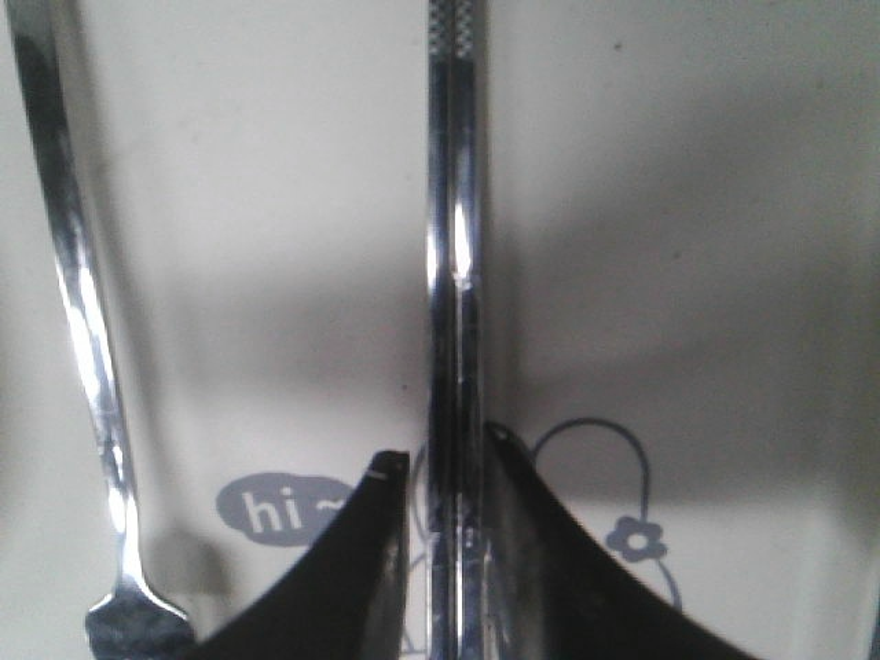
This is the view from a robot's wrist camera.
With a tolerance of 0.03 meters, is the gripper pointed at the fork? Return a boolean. false
